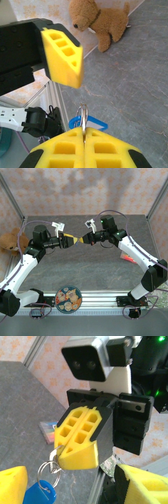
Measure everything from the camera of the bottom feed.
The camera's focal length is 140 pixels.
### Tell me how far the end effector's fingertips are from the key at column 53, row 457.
3.3 cm

